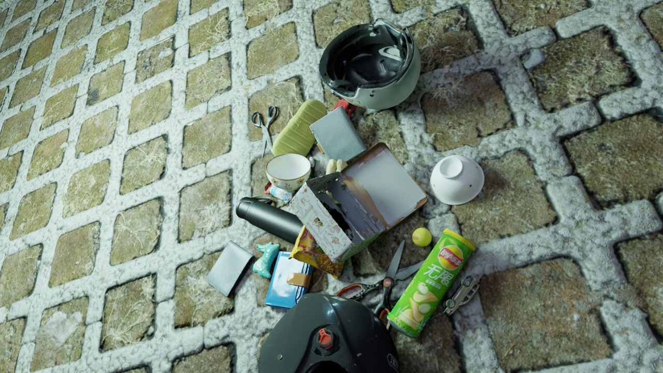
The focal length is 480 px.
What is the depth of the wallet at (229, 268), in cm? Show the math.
Edge pixels: (242, 247), (215, 288)
Real size parallel to the image plane ≈ 12.3 cm
Size in the image = sqrt((242 - 215)^2 + (288 - 247)^2) = 49 px
Distance from the camera = focal length * real size / size in the image = 480 * 12.3 / 49 = 120.5 cm
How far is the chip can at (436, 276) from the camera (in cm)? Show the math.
Edge pixels: (463, 236), (400, 331)
Real size parallel to the image plane ≈ 22.4 cm
Size in the image = sqrt((463 - 400)^2 + (331 - 236)^2) = 114 px
Distance from the camera = focal length * real size / size in the image = 480 * 22.4 / 114 = 94.3 cm
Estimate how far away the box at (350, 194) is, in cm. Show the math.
Edge pixels: (310, 233), (402, 166)
Real size parallel to the image plane ≈ 25.2 cm
Size in the image = sqrt((402 - 310)^2 + (233 - 166)^2) = 114 px
Distance from the camera = focal length * real size / size in the image = 480 * 25.2 / 114 = 106.1 cm
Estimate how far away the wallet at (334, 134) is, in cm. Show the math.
Edge pixels: (324, 116), (350, 160)
Real size parallel to the image plane ≈ 13.1 cm
Size in the image = sqrt((350 - 324)^2 + (160 - 116)^2) = 51 px
Distance from the camera = focal length * real size / size in the image = 480 * 13.1 / 51 = 123.3 cm
